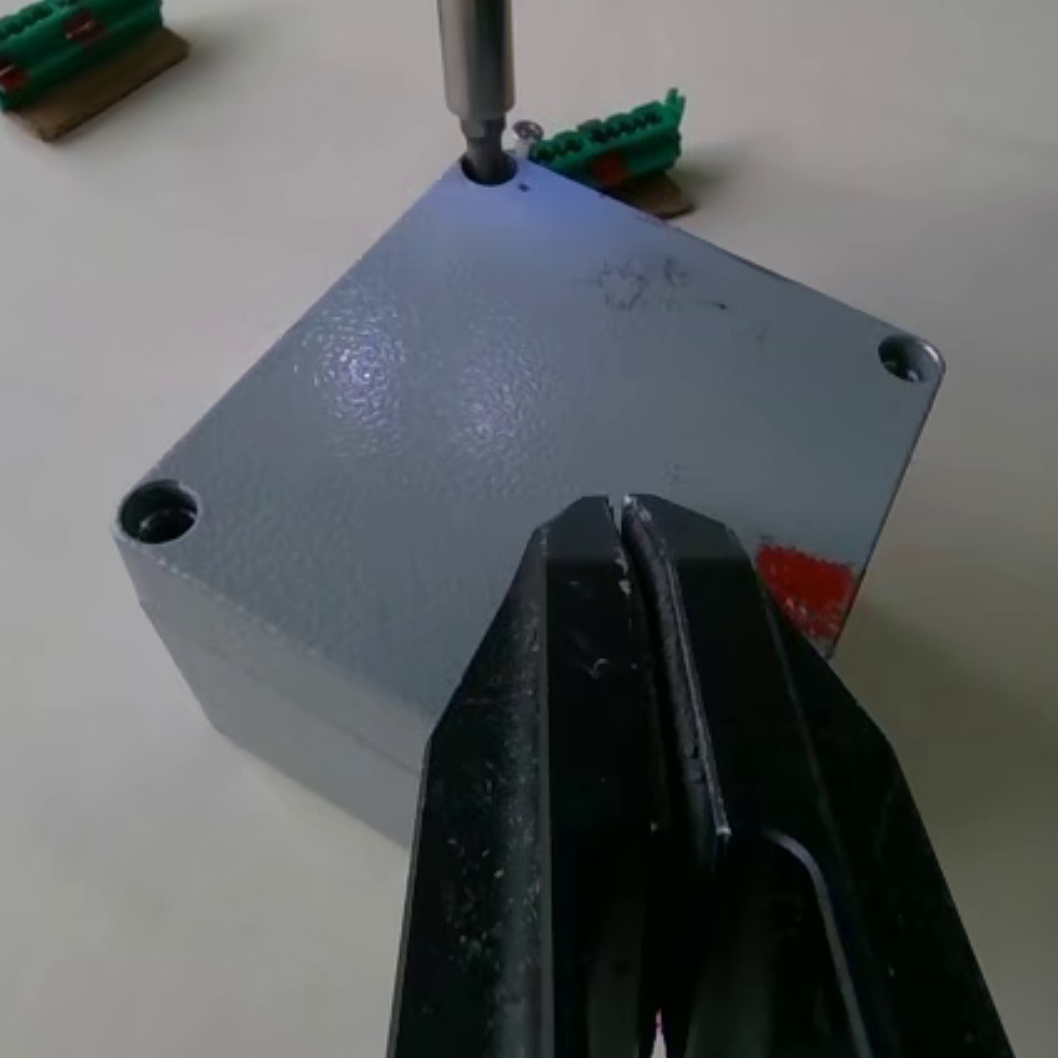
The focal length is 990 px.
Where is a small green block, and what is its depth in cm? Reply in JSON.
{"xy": [617, 148], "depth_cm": 20.8}
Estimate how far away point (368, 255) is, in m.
0.127
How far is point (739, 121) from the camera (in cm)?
23.8
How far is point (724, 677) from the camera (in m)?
0.067
